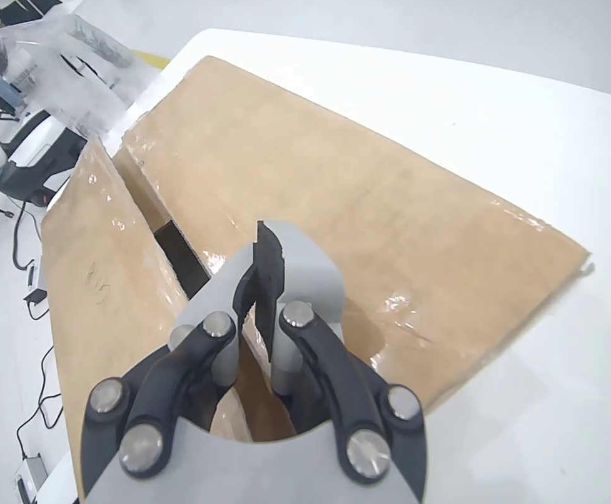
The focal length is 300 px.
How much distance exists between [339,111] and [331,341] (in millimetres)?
380

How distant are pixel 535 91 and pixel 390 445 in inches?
14.80

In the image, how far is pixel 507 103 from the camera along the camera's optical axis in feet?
1.03

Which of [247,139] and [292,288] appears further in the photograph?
[247,139]

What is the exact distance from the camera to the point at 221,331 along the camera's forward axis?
82 mm

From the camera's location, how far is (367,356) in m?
0.12

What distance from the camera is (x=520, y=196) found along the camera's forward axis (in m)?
0.28

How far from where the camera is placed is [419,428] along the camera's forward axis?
7.0cm

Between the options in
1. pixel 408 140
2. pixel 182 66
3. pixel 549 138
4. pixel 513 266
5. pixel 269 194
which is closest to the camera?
pixel 513 266

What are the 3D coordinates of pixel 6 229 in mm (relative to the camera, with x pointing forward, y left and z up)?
(1867, 2209, 163)

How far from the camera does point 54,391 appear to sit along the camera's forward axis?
1.14 metres

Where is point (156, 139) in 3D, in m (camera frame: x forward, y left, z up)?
(0.234, 0.126, 0.094)

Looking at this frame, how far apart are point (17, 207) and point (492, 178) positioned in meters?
2.90

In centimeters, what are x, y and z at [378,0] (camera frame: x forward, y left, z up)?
(142.5, -35.4, 120.4)

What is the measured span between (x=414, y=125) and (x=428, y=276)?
0.902 ft

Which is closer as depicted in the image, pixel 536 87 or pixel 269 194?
pixel 269 194

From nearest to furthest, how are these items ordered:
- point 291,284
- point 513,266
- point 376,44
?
point 291,284 → point 513,266 → point 376,44

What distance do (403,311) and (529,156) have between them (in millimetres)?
257

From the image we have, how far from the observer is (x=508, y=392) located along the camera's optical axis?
0.23m

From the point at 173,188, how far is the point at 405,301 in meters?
0.17

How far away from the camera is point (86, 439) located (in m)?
0.06

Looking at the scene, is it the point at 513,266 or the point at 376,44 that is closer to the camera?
the point at 513,266

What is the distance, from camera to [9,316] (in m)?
1.46
